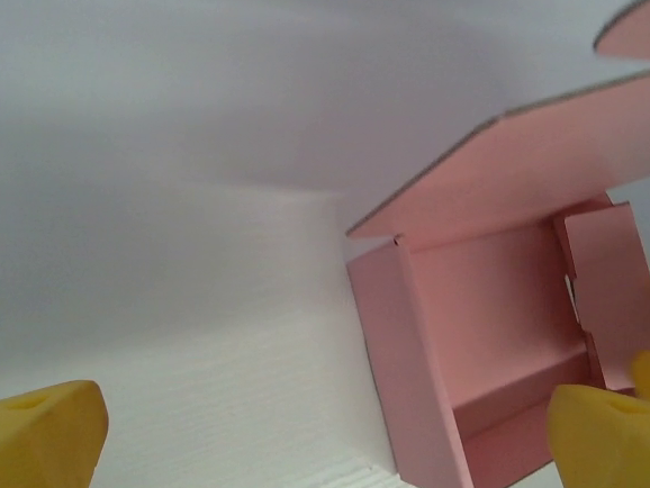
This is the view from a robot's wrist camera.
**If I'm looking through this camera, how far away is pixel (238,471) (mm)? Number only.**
171

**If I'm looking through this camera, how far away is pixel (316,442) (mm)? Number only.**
188

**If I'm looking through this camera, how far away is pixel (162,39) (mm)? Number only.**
193

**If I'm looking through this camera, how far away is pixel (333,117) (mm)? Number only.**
227

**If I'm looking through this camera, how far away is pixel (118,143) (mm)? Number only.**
176

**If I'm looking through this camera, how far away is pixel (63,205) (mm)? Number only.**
163

